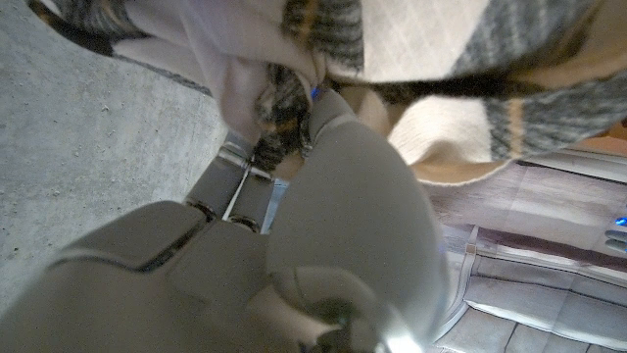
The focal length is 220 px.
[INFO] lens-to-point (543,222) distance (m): 0.552
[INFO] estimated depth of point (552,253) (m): 0.568
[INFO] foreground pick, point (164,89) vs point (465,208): point (164,89)
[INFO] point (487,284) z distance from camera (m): 0.576
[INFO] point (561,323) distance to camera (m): 0.602
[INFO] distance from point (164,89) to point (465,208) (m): 0.764
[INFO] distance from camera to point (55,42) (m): 0.290
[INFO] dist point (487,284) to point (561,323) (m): 0.255
